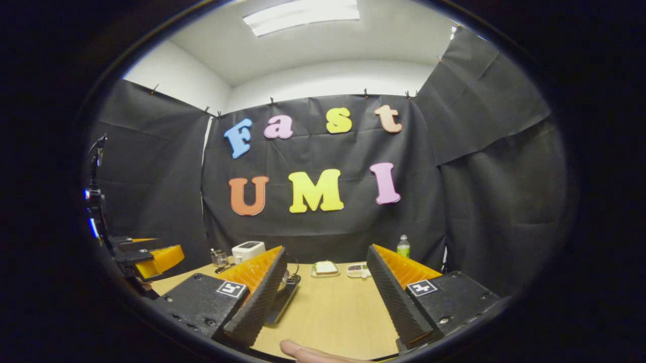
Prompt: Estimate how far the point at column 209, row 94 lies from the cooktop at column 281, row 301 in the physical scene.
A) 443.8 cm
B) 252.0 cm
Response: B) 252.0 cm

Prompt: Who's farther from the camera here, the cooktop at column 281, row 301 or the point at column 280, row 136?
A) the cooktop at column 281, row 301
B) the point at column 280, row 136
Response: B) the point at column 280, row 136

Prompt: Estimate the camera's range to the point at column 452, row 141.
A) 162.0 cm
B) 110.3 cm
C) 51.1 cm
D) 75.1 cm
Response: D) 75.1 cm

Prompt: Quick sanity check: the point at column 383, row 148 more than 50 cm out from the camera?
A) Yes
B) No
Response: A) Yes

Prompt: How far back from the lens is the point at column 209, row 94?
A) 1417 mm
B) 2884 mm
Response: A) 1417 mm

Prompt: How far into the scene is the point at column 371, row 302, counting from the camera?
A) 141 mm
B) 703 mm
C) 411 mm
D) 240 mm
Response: C) 411 mm

